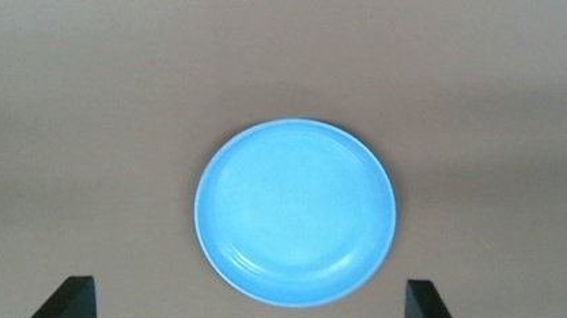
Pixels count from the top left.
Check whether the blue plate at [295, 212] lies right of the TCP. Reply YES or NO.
YES
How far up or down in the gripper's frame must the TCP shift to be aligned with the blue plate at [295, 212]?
Down 9.7 cm.
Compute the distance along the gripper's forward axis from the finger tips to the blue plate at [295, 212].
36.1 cm.
